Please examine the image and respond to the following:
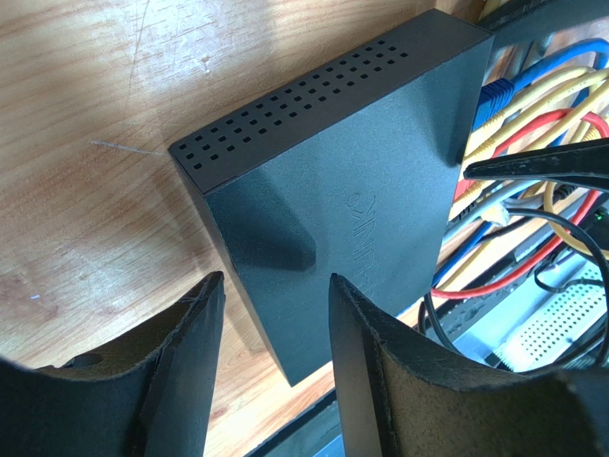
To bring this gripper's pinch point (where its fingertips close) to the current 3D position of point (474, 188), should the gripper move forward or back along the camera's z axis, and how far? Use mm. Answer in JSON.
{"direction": "forward", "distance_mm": 65}

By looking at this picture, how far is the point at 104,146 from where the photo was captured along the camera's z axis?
0.334 ft

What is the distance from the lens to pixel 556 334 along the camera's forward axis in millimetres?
876

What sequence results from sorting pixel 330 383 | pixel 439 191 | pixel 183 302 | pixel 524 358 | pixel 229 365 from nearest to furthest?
1. pixel 183 302
2. pixel 439 191
3. pixel 229 365
4. pixel 330 383
5. pixel 524 358

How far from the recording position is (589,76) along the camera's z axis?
217 mm

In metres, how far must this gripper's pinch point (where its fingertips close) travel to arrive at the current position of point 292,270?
0.009

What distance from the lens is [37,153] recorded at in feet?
0.303

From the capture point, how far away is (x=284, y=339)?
176 mm

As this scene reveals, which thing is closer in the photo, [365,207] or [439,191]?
[365,207]

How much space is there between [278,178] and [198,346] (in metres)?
0.048

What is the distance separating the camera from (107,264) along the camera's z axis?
0.125m

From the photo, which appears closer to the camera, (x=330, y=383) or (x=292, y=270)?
(x=292, y=270)

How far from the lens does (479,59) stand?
130 mm

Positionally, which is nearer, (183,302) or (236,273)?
(183,302)

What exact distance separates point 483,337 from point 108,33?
75.9cm

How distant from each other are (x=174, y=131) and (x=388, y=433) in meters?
0.090

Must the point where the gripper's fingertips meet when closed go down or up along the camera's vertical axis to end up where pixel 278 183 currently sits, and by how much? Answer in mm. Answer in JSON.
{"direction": "up", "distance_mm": 33}

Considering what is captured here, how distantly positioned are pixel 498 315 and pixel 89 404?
0.724m

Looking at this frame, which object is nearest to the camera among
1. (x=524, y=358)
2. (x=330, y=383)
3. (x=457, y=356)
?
(x=457, y=356)

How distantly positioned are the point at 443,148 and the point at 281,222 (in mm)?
67

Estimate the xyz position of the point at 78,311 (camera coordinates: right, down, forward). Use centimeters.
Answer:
(-7.4, 2.7, 13.0)

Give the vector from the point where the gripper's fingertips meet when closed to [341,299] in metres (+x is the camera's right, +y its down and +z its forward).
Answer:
(0.021, 0.000, -0.030)

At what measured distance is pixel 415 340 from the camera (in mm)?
90

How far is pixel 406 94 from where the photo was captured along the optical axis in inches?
4.74

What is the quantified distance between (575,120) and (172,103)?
207mm

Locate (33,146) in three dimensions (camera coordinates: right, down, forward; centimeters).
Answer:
(-6.3, -1.9, 9.1)

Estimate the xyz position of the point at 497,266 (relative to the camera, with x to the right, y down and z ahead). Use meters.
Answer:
(0.217, 0.044, 0.479)
